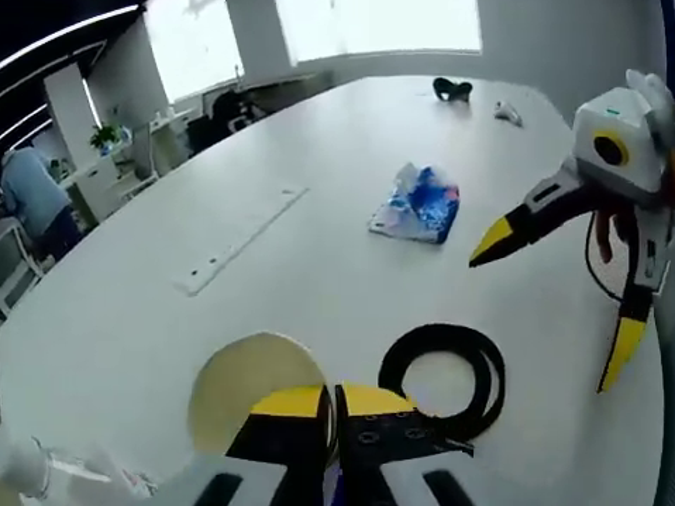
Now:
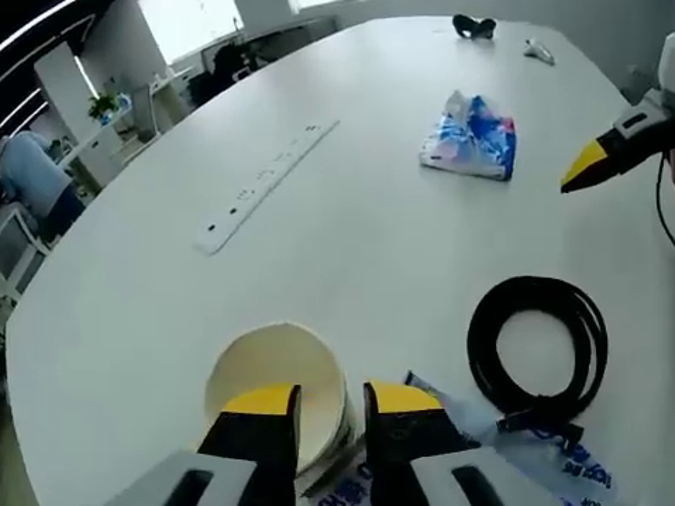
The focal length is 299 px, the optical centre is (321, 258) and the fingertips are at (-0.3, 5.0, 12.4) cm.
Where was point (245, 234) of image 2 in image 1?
[220, 281]
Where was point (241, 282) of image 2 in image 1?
[213, 319]
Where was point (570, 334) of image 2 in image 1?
[472, 369]
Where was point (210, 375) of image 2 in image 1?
[191, 394]
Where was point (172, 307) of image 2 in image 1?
[155, 335]
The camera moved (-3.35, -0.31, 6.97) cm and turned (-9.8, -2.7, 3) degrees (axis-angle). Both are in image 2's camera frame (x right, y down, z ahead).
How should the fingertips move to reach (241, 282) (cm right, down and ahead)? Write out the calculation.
In image 1: (213, 319)
Lens distortion: too large to triangulate
Depth ≈ 27.6 cm
Right of the camera ≈ -7.6 cm
Down from the camera ≈ 2.3 cm
From the fingertips = (right, down, depth) − fingertips = (-7.6, 2.3, 27.6) − (-0.3, 5.0, 12.4) = (-7.3, -2.7, 15.2) cm
Between the fingers? no
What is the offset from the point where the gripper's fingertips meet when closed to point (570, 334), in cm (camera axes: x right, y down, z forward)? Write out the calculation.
In image 1: (472, 369)
Lens distortion: too large to triangulate
Depth ≈ 15.5 cm
Right of the camera ≈ 17.9 cm
Down from the camera ≈ 5.5 cm
From the fingertips = (right, down, depth) − fingertips = (17.9, 5.5, 15.5) − (-0.3, 5.0, 12.4) = (18.2, 0.5, 3.1) cm
Between the fingers? no
